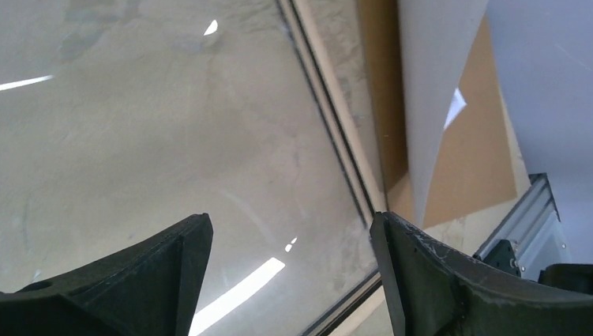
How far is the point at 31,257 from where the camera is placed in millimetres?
211

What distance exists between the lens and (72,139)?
227mm

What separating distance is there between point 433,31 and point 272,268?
0.28m

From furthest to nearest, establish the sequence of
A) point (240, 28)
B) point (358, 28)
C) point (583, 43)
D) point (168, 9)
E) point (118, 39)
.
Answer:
point (583, 43), point (358, 28), point (240, 28), point (168, 9), point (118, 39)

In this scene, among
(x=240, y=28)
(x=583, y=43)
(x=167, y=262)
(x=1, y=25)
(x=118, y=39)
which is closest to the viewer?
(x=167, y=262)

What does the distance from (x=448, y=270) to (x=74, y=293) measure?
3.19 inches

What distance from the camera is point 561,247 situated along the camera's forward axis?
1.978 ft

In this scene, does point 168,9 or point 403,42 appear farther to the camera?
point 403,42

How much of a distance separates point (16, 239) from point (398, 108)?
36.8 cm

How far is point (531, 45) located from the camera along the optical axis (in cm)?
53.4

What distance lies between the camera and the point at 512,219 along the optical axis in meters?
0.53

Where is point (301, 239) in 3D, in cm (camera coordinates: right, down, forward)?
(0.5, 6.5, 31.3)

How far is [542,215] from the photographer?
1.896 ft

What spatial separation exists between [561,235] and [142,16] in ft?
2.44

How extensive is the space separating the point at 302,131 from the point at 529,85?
0.47 metres

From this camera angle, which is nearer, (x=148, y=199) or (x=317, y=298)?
(x=148, y=199)

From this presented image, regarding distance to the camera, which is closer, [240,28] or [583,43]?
[240,28]

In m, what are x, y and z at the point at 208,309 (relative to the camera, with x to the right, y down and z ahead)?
(-0.067, 0.108, 0.263)

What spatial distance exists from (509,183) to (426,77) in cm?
30.4

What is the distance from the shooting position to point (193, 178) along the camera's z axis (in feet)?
0.88

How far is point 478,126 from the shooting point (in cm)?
50.1

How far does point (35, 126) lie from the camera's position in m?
0.22

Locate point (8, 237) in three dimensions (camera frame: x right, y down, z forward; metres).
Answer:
(-0.169, 0.041, 0.206)
